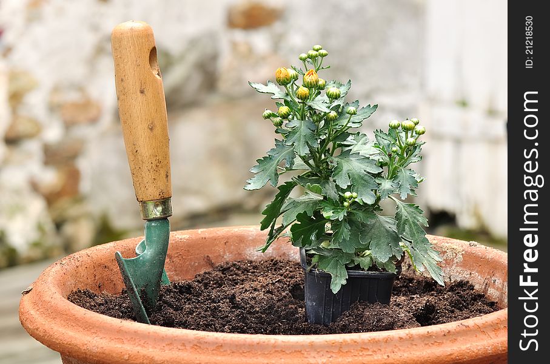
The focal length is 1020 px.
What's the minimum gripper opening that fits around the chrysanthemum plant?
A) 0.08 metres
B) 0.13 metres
B

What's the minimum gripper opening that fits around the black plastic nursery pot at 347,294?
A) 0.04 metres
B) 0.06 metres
B

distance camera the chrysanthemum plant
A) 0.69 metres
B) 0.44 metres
A

